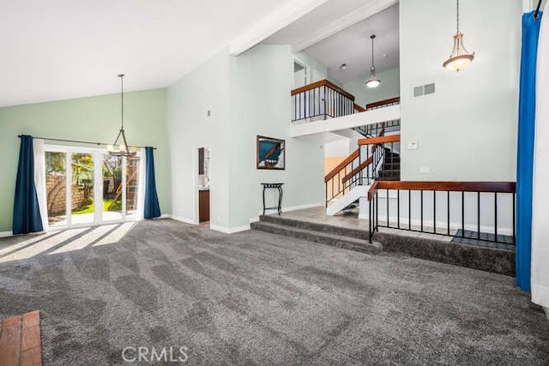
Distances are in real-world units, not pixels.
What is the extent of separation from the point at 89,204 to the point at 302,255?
19.5ft

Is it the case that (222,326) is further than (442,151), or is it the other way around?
(442,151)

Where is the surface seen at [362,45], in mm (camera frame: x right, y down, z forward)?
(2602, -4087, 7059)

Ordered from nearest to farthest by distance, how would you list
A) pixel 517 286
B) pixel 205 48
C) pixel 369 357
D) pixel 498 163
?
1. pixel 369 357
2. pixel 517 286
3. pixel 498 163
4. pixel 205 48

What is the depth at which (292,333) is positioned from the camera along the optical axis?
5.93ft

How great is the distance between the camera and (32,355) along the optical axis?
1.59 meters

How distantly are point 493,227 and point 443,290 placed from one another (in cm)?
210

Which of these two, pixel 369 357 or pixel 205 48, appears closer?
pixel 369 357

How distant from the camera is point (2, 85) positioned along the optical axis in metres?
3.99

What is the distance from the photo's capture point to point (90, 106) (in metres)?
6.14

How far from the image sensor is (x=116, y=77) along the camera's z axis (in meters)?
5.39

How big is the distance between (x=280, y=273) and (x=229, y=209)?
2.55 meters

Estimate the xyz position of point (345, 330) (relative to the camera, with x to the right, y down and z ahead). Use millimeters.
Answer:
(547, 1140, 1843)

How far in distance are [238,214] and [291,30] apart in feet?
15.3

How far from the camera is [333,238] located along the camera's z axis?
4.13 metres

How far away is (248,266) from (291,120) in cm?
463

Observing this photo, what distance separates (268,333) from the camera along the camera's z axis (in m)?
1.81

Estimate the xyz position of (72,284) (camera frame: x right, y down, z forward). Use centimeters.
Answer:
(-233, 117, 275)

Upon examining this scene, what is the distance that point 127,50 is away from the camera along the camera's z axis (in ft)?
13.8

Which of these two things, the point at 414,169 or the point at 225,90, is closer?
the point at 414,169

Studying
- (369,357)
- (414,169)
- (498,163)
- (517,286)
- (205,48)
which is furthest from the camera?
(205,48)

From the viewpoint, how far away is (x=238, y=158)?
5.38 metres

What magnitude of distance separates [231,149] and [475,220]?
4654mm
